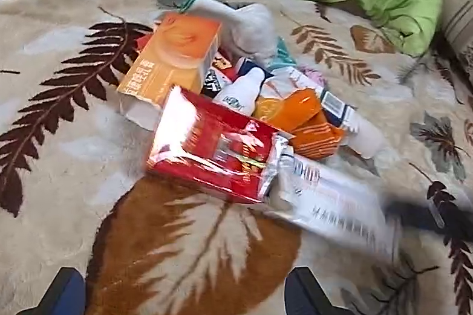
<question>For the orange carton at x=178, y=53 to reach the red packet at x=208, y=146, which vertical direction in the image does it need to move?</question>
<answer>down</answer>
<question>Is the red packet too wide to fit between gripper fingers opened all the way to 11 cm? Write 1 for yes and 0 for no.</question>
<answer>0</answer>
